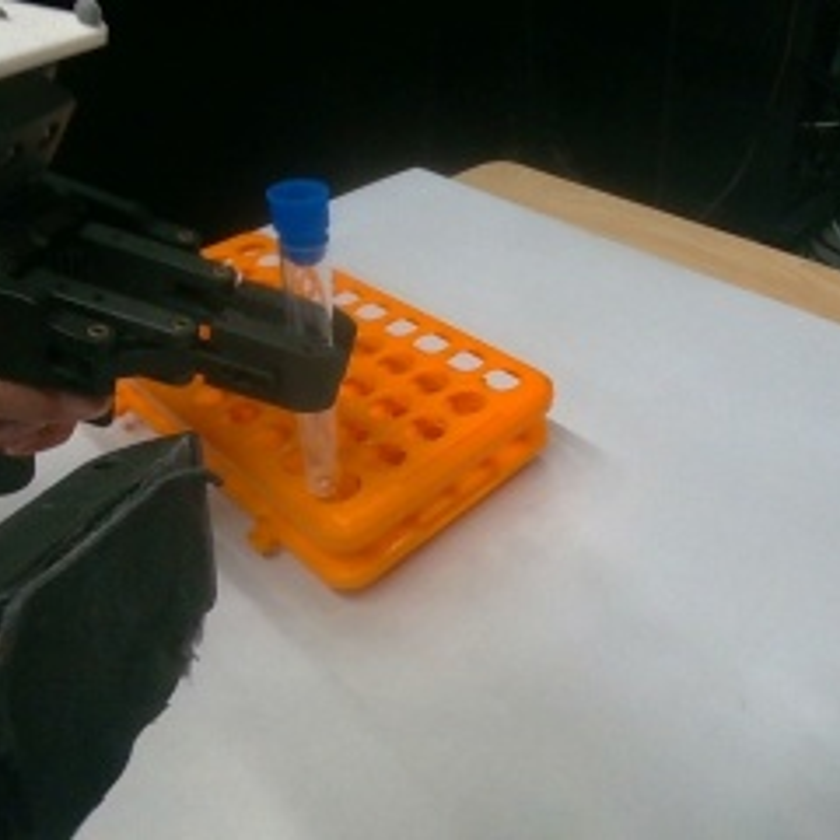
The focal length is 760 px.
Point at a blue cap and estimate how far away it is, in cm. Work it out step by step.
Pixel: (299, 194)
Opposite edges: (297, 180), (297, 246)
Apparent span = 246 - 180 = 66 px
Actual span ≈ 1.9 cm
Depth = focal length · actual span / apparent span = 760 · 1.9 / 66 = 21.9 cm
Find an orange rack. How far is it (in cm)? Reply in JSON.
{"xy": [446, 400], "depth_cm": 32.3}
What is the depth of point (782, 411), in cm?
38.0
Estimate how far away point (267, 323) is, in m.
0.230
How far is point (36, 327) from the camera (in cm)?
20.2
